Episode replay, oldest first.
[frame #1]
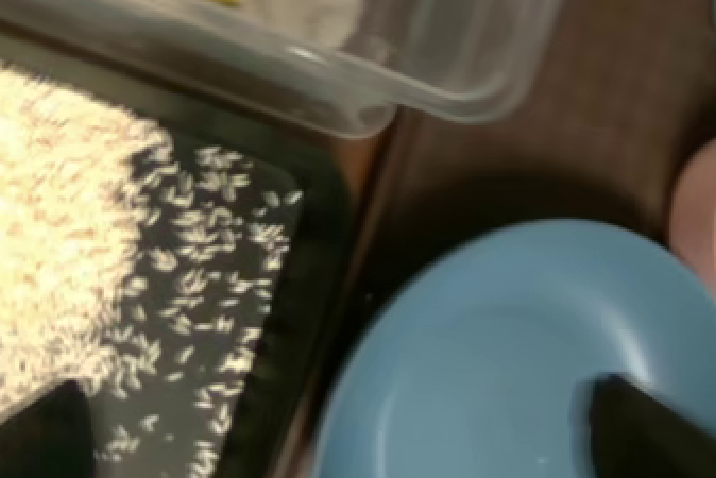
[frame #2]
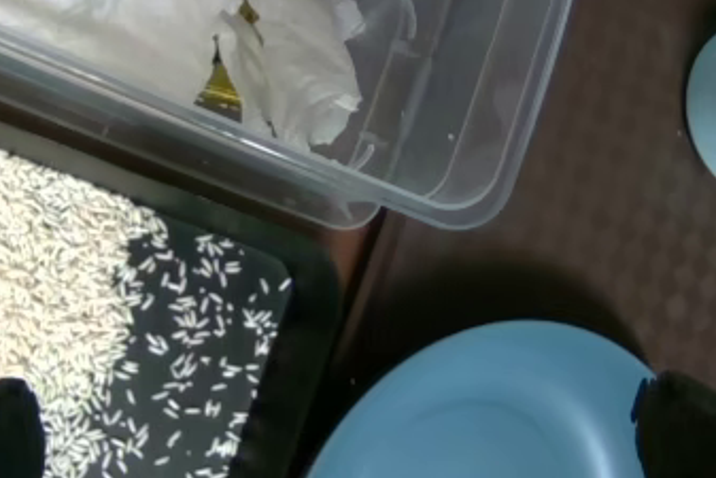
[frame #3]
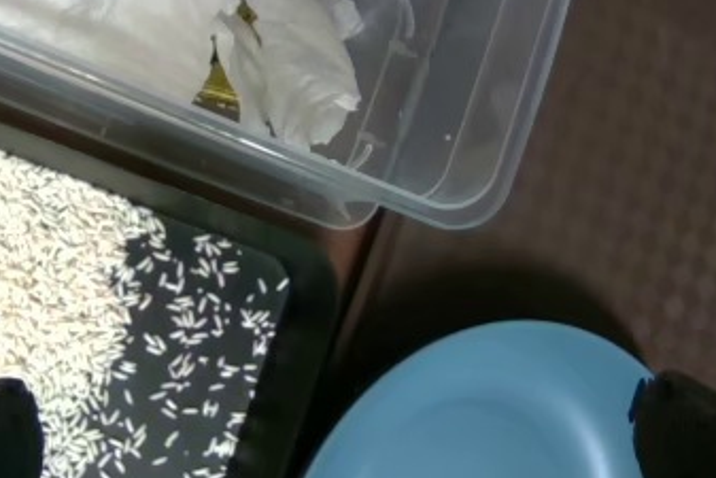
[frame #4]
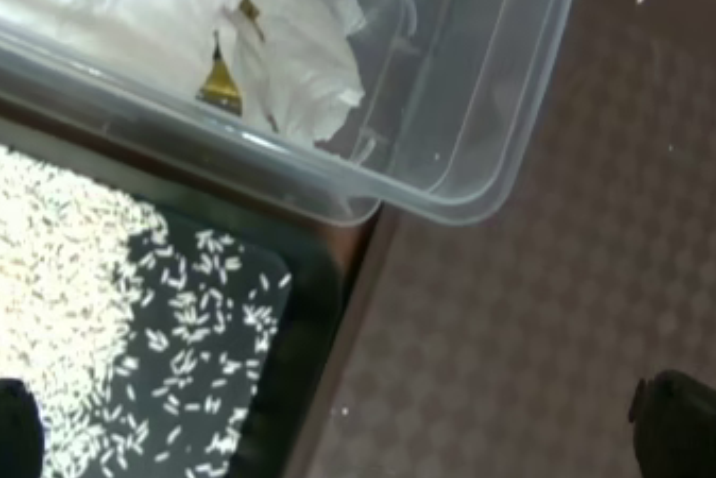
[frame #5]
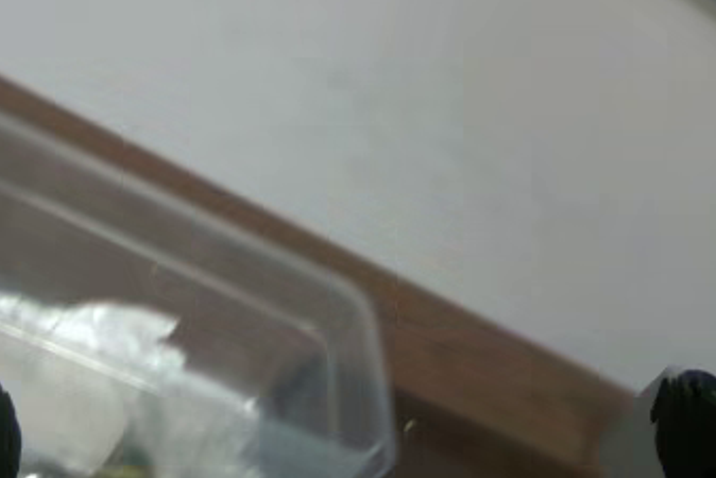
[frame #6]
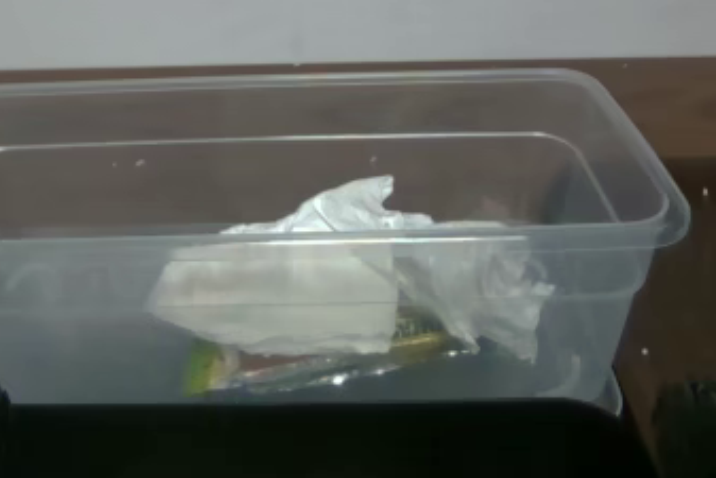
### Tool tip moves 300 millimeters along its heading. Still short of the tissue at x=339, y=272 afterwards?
nope

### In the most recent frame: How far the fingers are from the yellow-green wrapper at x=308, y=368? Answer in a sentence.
The gap is 178 millimeters.

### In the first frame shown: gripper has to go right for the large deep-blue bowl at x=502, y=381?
yep

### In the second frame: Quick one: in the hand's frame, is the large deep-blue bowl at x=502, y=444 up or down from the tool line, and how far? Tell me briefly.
Roughly 183 millimeters down.

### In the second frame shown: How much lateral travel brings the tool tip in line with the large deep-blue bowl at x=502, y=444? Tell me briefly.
Approximately 79 millimeters to the right.

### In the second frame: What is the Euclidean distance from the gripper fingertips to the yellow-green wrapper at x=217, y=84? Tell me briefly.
About 169 millimeters straight-line.

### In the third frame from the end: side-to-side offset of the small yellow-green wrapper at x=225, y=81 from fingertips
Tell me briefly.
Roughly 38 millimeters to the left.

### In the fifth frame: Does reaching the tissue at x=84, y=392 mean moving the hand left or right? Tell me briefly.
Left.

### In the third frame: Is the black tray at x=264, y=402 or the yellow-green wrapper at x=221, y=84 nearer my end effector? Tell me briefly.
Should be the yellow-green wrapper.

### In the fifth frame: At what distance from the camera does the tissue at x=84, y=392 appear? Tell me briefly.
Around 273 millimeters.

